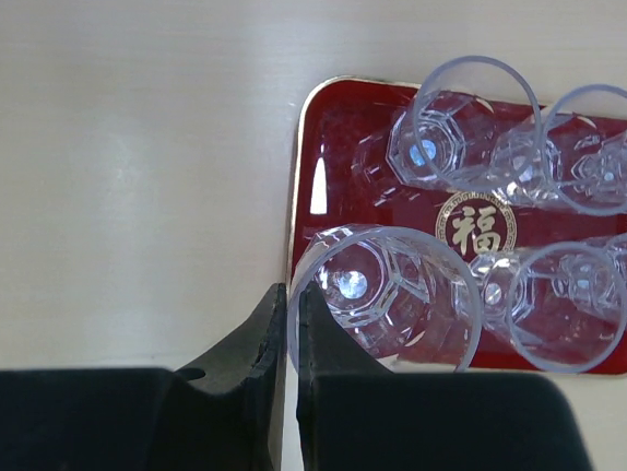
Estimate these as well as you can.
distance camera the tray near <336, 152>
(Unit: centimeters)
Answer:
26.1cm
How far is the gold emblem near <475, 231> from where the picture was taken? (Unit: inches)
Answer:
10.7in
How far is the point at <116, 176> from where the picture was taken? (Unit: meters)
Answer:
0.250m
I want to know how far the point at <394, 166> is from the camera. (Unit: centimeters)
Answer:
26.5cm
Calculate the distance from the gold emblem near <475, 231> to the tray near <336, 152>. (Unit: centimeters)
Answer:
10.0cm
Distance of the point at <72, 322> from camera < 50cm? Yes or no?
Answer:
yes
